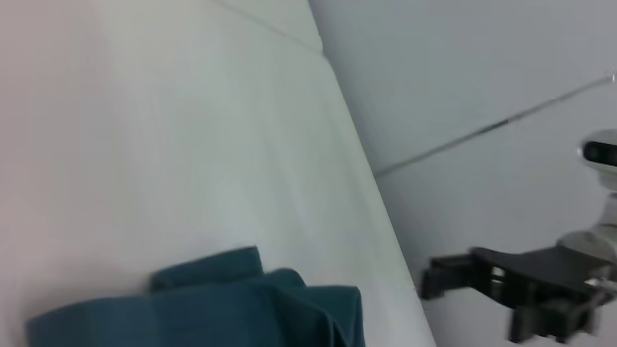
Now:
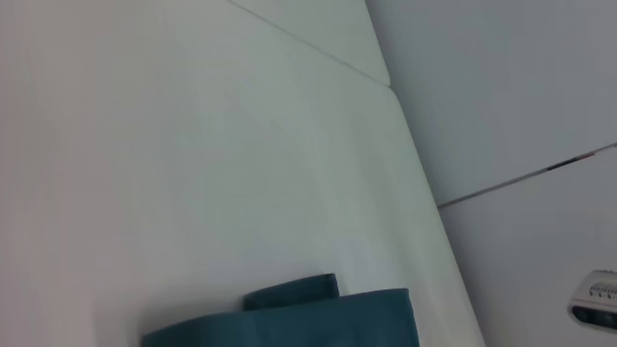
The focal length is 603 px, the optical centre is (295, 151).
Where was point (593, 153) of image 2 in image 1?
[524, 114]
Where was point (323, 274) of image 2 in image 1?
[244, 247]
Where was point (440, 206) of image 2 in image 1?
[378, 174]
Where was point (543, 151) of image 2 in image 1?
[475, 114]
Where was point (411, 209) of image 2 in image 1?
[346, 177]
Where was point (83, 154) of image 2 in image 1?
out of view
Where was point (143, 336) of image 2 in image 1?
[26, 323]
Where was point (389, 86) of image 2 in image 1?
[322, 52]
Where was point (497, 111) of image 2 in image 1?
[430, 76]
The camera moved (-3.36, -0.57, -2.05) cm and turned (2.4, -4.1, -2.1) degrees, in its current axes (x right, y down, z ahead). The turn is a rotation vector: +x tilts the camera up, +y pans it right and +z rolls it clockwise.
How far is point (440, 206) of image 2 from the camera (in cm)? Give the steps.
Same point in image 1: (378, 174)
Lens distortion: small
Corrected for the turn = (378, 174) rotated by (-2.4, 4.1, 2.1) degrees = (421, 204)
Parallax in x = 421 − 440 = -19 px
Pixels from centre = 421 − 295 = 126 px
Depth = (focal length × move right − pixels from centre × move ahead) ÷ parallax = (603 × (-3.36) − 126 × (-2.05)) ÷ (-19) = (-2026.08 − (-258.3)) ÷ (-19) = -1767.78 ÷ (-19) = 93.0 cm
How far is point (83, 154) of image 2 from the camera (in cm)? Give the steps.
Same point in image 1: out of view, so can't triangulate
Depth ≈ 35.1 cm
